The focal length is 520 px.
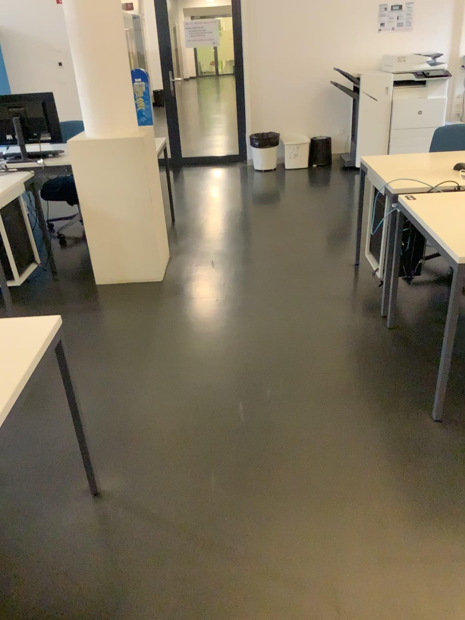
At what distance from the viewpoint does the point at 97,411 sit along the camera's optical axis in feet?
7.57

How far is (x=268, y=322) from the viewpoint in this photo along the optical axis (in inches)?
117

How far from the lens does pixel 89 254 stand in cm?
353

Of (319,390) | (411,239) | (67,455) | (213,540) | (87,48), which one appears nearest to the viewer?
(213,540)

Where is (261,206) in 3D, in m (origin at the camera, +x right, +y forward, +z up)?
(0.29, 4.97, 0.94)

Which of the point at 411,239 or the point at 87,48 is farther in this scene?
the point at 87,48

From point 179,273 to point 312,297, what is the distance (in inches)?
39.3

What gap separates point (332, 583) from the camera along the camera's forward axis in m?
1.53

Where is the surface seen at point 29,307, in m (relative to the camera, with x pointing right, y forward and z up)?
(-1.29, 3.29, -0.03)

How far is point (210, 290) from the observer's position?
3391mm

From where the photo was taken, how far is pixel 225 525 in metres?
1.74

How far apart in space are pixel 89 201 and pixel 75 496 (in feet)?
6.65

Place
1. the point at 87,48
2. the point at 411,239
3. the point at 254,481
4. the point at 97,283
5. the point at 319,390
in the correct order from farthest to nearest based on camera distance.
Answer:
the point at 97,283 > the point at 87,48 > the point at 411,239 > the point at 319,390 > the point at 254,481

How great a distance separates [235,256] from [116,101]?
135 centimetres

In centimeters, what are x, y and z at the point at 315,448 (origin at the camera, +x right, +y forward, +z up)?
(33, 204, -57)

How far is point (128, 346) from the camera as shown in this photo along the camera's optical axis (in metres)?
2.81

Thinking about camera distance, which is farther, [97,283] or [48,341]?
[97,283]

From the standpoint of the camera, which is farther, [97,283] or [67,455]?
[97,283]

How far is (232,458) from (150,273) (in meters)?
1.83

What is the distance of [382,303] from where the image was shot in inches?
113

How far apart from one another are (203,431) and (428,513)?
91 cm

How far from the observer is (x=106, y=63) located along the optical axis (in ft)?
10.1

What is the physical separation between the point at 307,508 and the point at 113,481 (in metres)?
0.72
